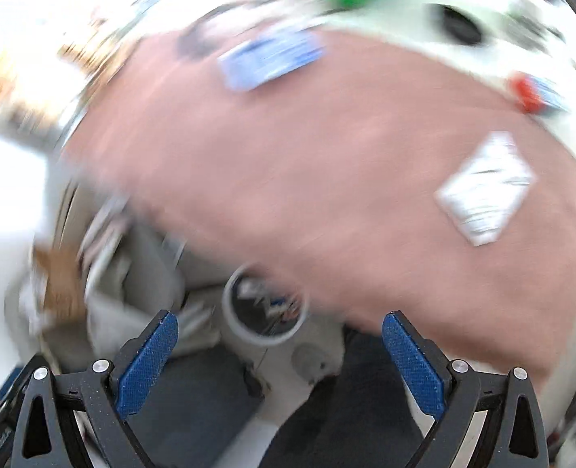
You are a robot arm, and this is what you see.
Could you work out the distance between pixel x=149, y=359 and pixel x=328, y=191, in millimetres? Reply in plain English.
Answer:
Just about 182 mm.
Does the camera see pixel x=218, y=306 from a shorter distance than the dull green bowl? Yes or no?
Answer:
This photo doesn't show any dull green bowl.
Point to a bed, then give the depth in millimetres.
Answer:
This photo doesn't show any bed.
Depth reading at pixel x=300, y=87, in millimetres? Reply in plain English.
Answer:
Pixel x=300, y=87 sits about 226 mm away.
